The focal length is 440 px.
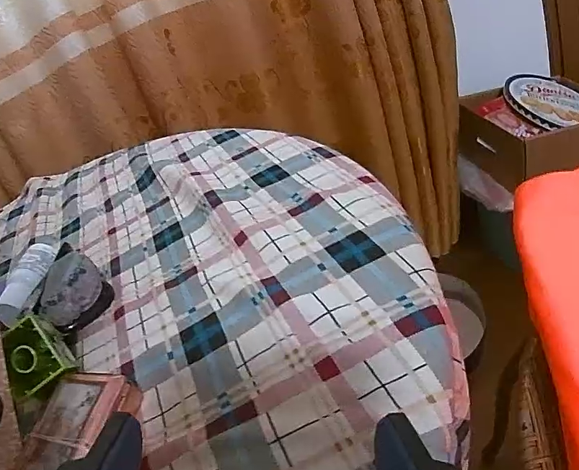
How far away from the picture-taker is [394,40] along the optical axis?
71.2 cm

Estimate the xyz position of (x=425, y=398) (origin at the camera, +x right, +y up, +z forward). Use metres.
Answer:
(0.046, -0.052, 0.134)

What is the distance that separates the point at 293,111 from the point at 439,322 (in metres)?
0.694

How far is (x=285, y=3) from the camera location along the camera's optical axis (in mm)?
717

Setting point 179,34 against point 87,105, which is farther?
point 179,34

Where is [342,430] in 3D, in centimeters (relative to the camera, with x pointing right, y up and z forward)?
(1.8, -6.2, 13.2)

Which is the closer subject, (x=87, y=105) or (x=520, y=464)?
(x=520, y=464)

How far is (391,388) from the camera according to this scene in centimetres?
14.0

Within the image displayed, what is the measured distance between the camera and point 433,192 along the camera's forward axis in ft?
2.916

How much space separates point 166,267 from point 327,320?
12.1cm

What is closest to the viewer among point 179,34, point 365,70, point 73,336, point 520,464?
point 73,336

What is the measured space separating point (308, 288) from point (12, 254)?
1.042ft

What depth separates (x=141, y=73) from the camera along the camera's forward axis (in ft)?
2.021

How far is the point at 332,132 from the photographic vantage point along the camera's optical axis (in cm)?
85.3

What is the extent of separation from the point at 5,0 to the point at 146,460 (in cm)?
64.8

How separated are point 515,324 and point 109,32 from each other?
2.811 feet

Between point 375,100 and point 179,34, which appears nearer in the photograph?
point 179,34

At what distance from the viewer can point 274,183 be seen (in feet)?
0.927

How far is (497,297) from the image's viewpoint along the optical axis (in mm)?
828

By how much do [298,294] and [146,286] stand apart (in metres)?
0.101

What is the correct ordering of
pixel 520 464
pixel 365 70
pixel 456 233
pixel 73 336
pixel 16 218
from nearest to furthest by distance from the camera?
pixel 73 336 < pixel 520 464 < pixel 16 218 < pixel 365 70 < pixel 456 233

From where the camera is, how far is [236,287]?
21.0 centimetres

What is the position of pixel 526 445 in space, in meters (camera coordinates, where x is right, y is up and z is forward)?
(0.189, -0.154, 0.280)
